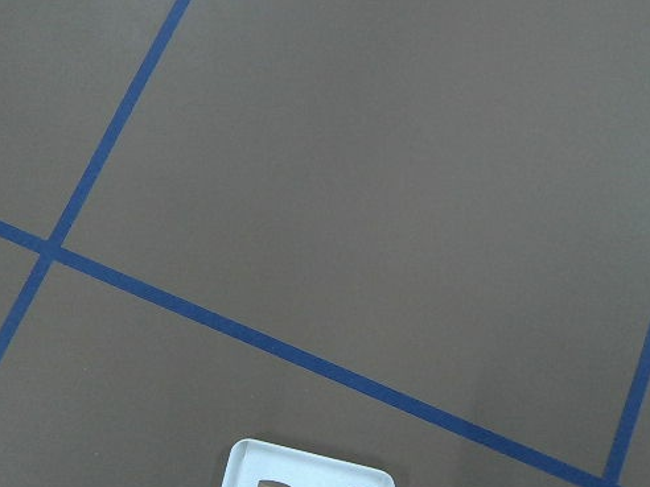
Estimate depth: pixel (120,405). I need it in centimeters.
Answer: About 40.0 cm.
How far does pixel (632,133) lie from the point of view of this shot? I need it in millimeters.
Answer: About 437 mm.
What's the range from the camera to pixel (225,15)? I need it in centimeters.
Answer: About 45.6 cm.
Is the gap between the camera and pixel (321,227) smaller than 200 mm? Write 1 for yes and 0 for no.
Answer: 0
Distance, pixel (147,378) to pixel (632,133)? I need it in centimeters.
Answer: About 37.7 cm.
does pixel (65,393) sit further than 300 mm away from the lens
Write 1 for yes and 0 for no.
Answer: 1
